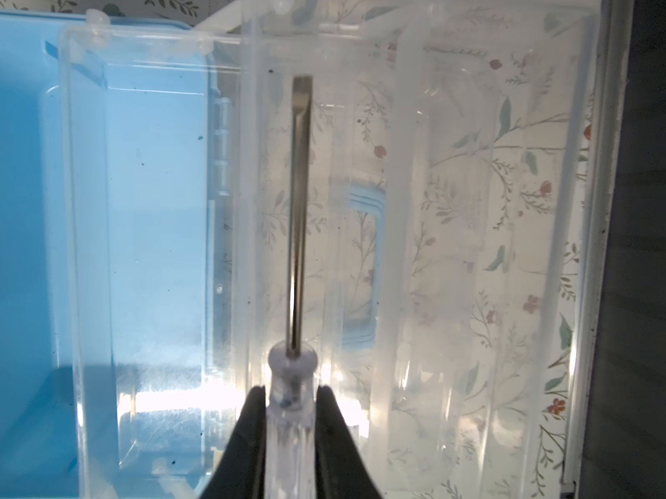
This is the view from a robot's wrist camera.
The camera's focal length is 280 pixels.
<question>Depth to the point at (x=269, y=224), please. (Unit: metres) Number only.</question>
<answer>0.225</answer>
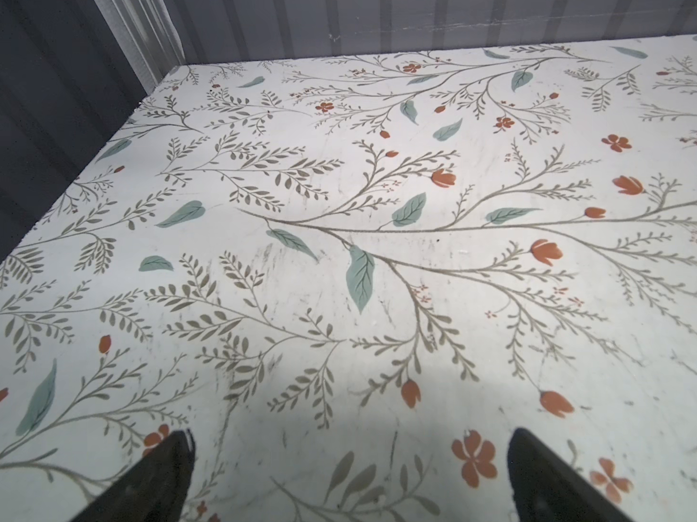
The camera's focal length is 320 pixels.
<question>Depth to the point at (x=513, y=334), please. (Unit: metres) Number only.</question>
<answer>0.147</answer>
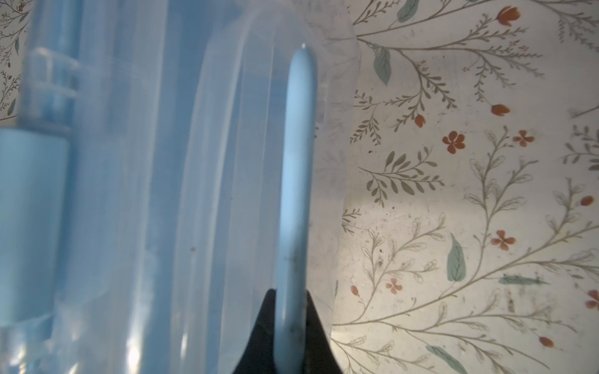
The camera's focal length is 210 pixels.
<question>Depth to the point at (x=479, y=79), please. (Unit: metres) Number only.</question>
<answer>0.174</answer>
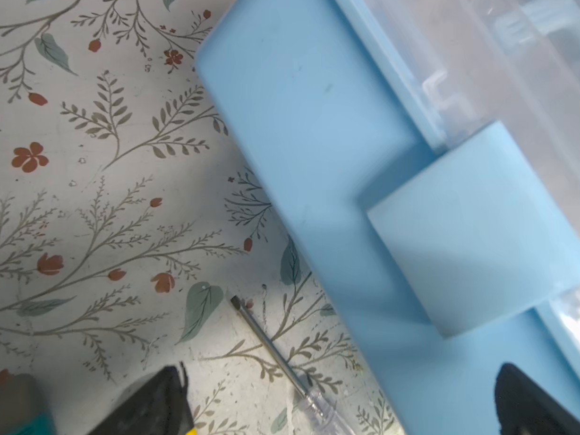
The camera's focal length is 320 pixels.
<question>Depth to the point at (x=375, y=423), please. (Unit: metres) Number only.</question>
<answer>0.208</answer>
